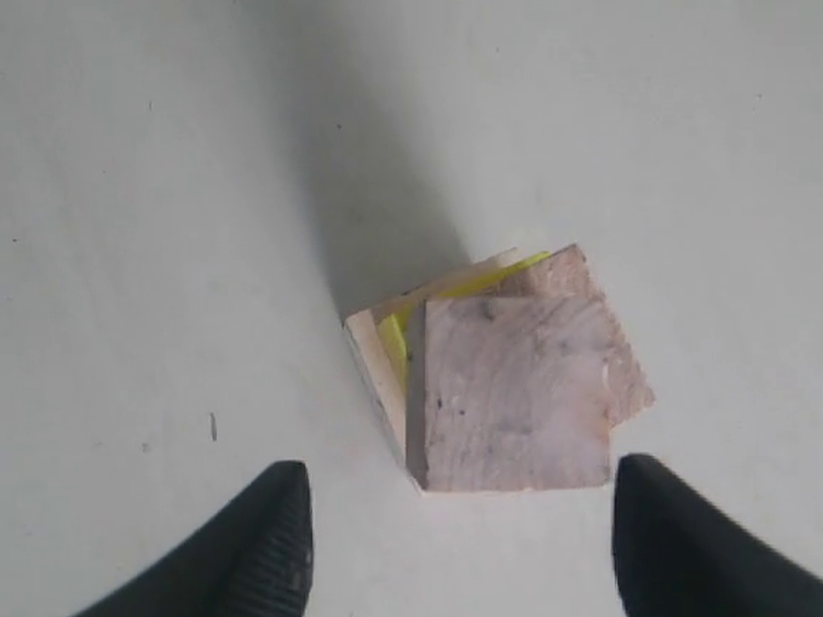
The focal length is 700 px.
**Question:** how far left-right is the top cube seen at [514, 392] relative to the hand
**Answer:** right 1.1 centimetres

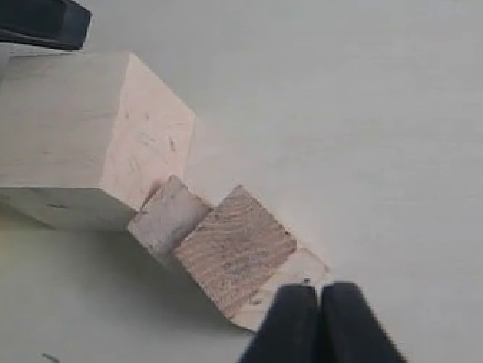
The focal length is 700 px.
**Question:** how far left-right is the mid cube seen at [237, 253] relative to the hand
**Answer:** left 3.5 centimetres

